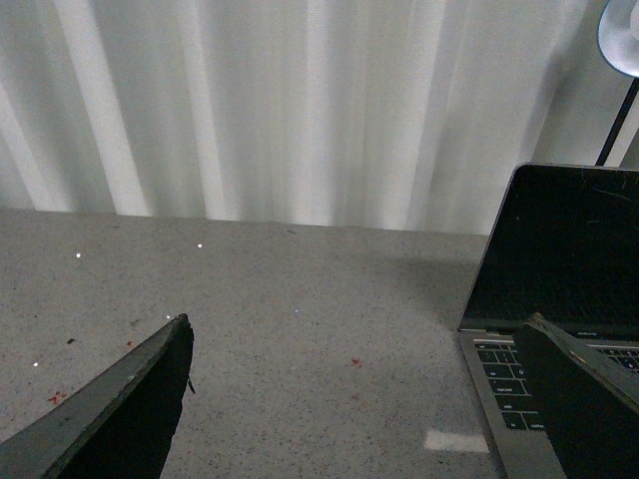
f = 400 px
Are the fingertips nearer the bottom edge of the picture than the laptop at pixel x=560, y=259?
yes
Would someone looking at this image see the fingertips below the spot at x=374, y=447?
no
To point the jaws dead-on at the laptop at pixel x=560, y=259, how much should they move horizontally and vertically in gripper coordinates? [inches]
right by 8.8 inches and down by 5.2 inches
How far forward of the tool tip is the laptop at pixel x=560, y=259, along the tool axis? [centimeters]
24.4 centimeters
